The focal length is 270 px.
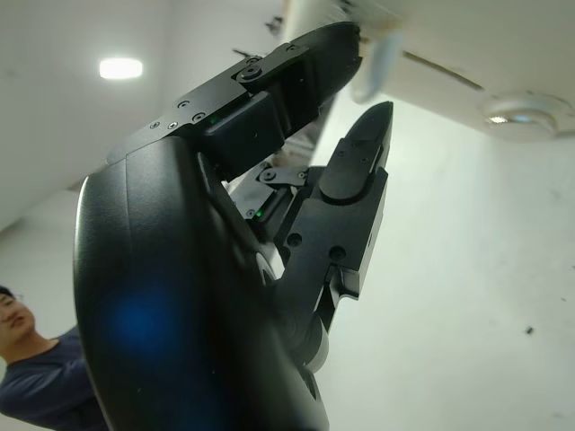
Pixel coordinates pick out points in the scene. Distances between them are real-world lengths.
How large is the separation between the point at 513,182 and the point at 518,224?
0.094 feet

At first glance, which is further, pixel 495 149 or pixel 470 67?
pixel 495 149

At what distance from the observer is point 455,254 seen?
0.656 feet

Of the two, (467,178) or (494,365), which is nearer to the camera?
(494,365)

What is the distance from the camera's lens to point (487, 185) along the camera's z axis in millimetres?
186

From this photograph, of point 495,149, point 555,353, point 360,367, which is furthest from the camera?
point 360,367

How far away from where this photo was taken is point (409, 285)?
0.793 feet

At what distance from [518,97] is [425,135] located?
0.513 feet

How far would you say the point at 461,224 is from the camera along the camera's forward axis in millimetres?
200

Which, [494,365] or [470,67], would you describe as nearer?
[470,67]

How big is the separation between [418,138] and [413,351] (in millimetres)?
200

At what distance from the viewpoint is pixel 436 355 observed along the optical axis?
0.643 ft

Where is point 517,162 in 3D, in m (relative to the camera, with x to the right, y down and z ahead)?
(0.151, -0.029, 0.168)

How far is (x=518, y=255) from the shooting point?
15.5 centimetres

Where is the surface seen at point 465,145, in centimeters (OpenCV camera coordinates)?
(14.8, -5.1, 21.3)

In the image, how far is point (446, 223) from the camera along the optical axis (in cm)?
21.6

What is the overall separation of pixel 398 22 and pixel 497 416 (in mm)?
205

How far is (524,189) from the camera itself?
0.161 m

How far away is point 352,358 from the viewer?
306 mm

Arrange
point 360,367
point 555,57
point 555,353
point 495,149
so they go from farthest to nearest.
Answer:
point 360,367
point 495,149
point 555,353
point 555,57

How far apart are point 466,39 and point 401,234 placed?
7.91 inches

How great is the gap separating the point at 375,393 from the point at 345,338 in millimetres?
82

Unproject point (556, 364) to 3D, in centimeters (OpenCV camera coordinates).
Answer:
(13.3, 7.5, 12.3)
